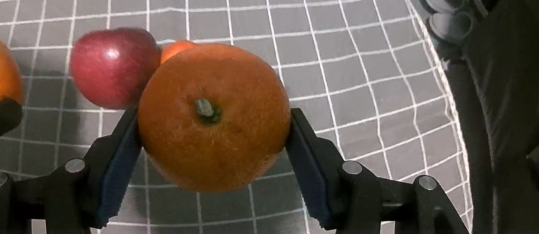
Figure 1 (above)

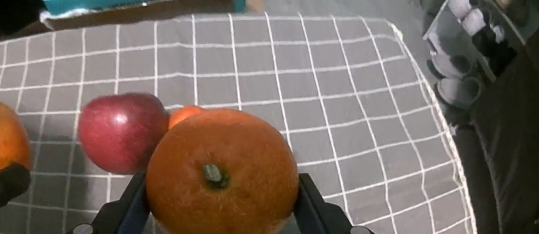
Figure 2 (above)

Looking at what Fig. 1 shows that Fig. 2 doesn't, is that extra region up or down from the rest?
down
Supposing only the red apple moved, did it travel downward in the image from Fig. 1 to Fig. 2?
yes
